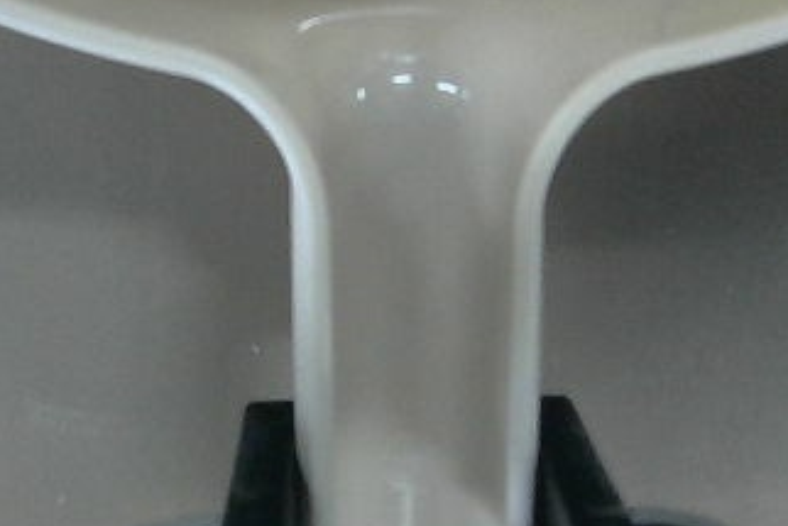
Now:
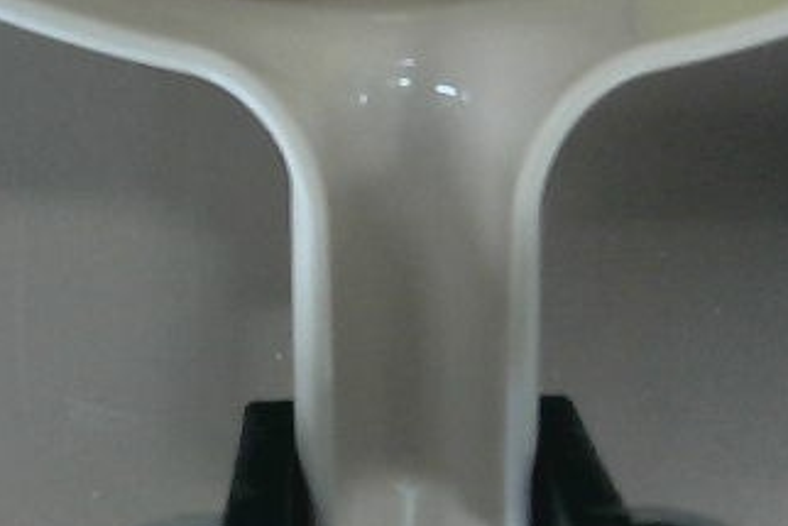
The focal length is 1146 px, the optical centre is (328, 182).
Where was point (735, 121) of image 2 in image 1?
[751, 85]
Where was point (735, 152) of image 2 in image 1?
[750, 120]
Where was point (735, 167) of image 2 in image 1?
[750, 135]
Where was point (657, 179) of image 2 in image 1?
[665, 151]
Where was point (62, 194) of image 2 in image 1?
[11, 182]
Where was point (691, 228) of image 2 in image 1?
[702, 202]
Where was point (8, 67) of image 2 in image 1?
out of view
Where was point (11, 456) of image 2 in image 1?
out of view
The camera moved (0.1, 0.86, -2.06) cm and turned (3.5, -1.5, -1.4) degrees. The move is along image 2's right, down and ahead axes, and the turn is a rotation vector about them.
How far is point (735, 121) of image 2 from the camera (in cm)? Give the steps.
In image 1: (751, 85)
Lens distortion: small
Corrected for the turn = (751, 85) rotated by (-3.5, 1.5, 1.4) degrees = (785, 165)
Disparity in x = 785 - 735 = 50 px
Pixels from centre = 785 - 328 = 457 px
Depth = (focal length * move right - pixels from centre * move ahead) / disparity = (1146 * 0.1 - 457 * (-2.06)) / 50 = (114.6 - (-941.42)) / 50 = 1056.02 / 50 = 21.1 cm
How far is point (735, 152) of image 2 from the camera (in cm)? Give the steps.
In image 1: (750, 120)
Lens distortion: small
Corrected for the turn = (750, 120) rotated by (-3.5, 1.5, 1.4) degrees = (784, 201)
Disparity in x = 784 - 735 = 49 px
Pixels from centre = 784 - 328 = 456 px
Depth = (focal length * move right - pixels from centre * move ahead) / disparity = (1146 * 0.1 - 456 * (-2.06)) / 49 = (114.6 - (-939.36)) / 49 = 1053.96 / 49 = 21.5 cm
